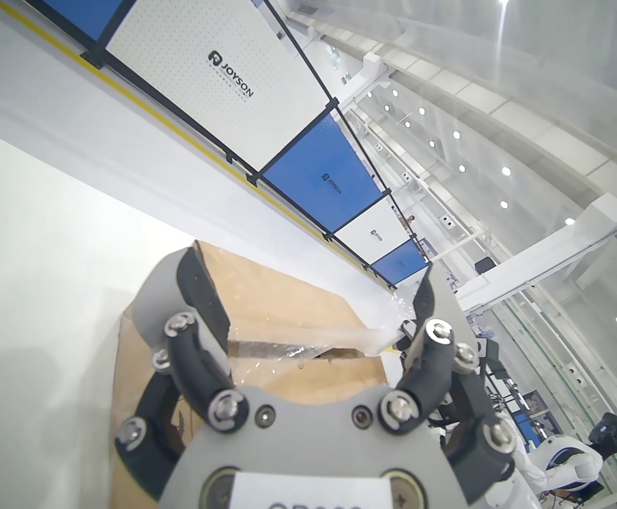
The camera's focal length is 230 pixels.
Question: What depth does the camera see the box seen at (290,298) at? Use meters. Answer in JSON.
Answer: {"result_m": 0.30}

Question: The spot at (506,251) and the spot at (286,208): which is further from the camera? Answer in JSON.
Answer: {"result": "spot at (506,251)"}

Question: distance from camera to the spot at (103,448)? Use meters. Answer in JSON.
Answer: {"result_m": 0.20}

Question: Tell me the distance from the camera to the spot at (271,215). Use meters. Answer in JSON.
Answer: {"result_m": 2.43}

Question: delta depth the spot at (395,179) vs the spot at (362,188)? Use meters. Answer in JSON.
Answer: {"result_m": 3.76}

